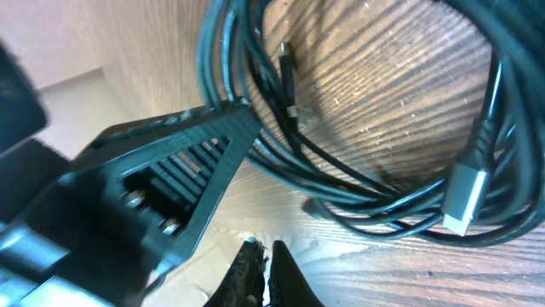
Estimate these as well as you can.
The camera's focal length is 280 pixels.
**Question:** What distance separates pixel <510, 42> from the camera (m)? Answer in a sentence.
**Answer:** The camera sees pixel <510, 42> at a depth of 0.078 meters.

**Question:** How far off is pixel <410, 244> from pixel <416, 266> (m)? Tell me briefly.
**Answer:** Straight-line distance, pixel <416, 266> to pixel <410, 244>: 0.018 meters.

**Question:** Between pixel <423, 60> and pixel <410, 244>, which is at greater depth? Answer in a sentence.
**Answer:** Between pixel <410, 244> and pixel <423, 60>, the one that lies farther from the camera is pixel <410, 244>.

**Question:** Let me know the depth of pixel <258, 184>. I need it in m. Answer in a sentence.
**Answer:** The depth of pixel <258, 184> is 0.294 meters.

